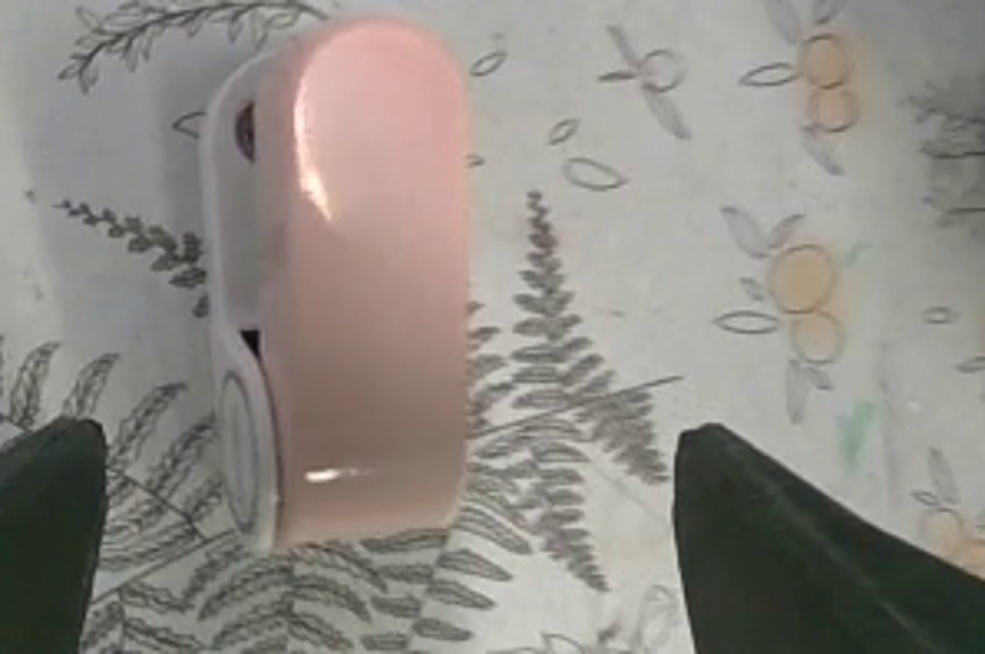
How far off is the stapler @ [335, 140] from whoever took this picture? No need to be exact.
14 centimeters or so.
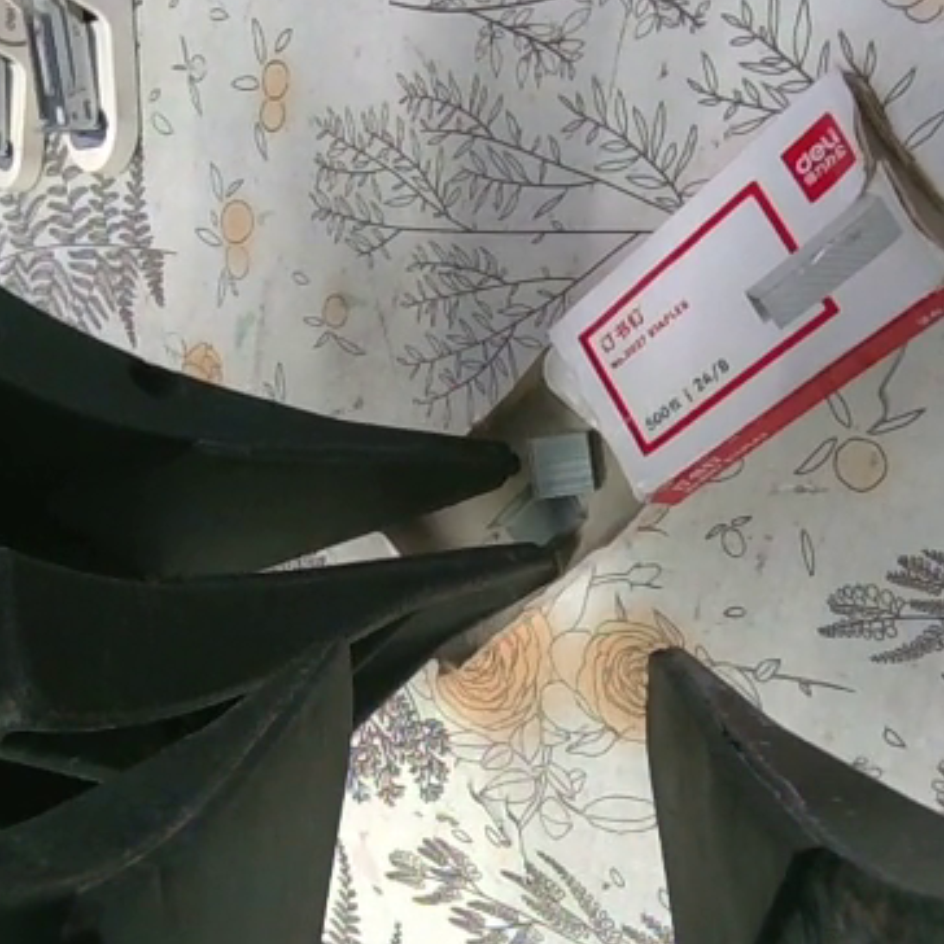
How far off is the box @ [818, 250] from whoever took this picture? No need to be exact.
16 centimeters or so.
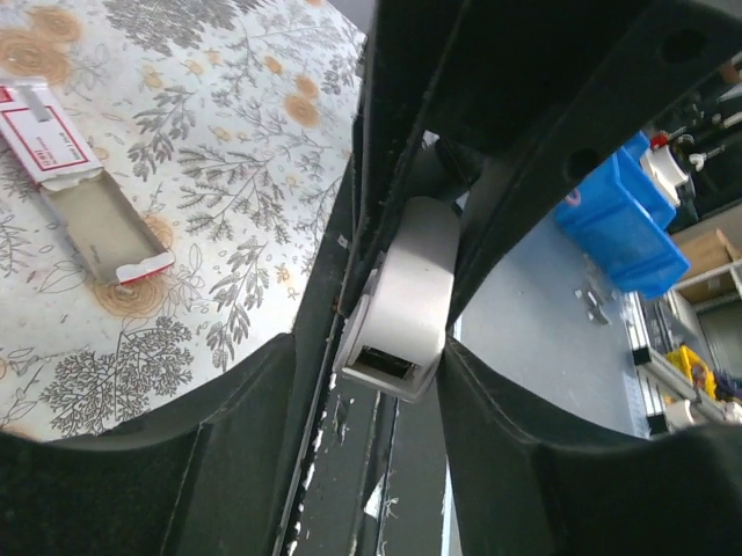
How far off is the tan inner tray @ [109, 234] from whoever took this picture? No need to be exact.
28 centimeters or so.
